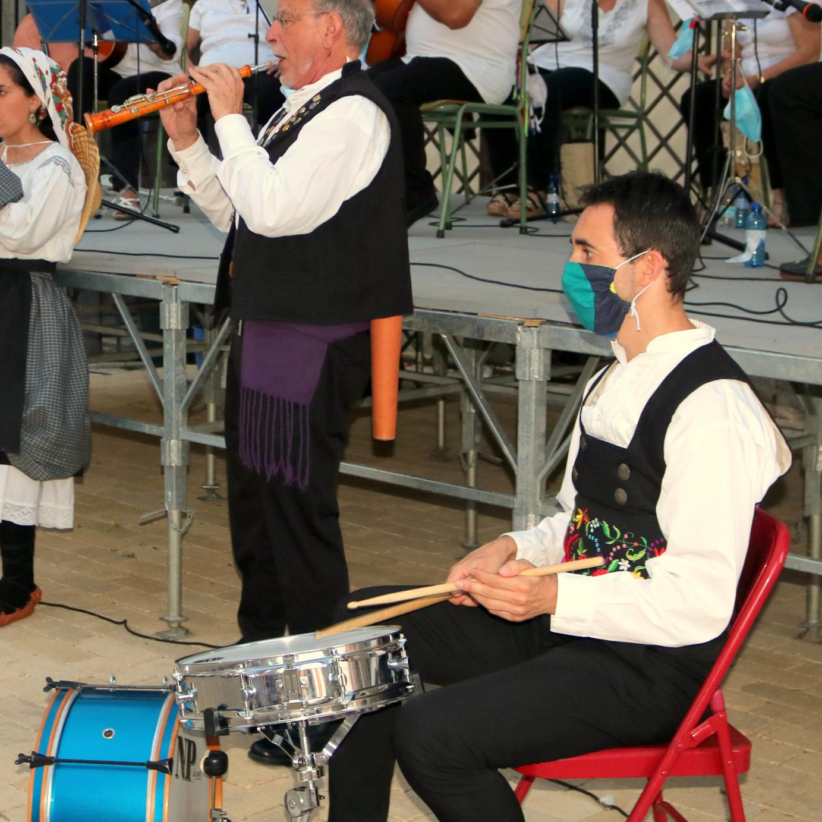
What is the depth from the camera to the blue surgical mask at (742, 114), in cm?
558.6
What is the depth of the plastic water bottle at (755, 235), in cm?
553.5
